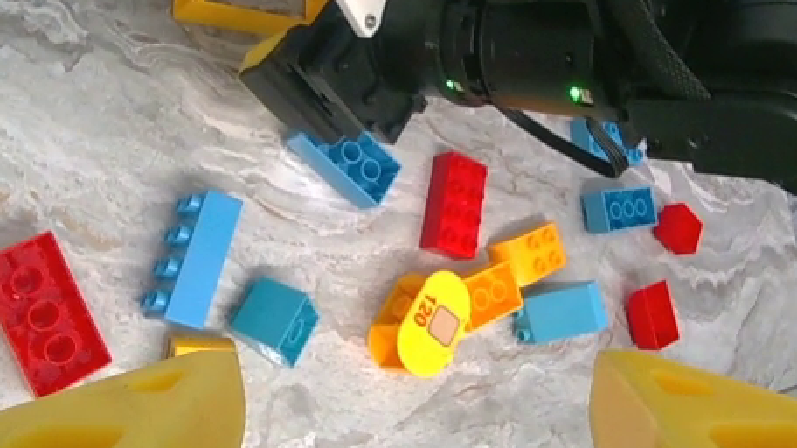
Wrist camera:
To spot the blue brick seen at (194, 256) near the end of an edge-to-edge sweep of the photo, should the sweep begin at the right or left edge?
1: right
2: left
1
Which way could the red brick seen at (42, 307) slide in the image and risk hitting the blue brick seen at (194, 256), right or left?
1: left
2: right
2
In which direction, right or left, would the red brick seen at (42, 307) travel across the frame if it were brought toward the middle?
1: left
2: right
2
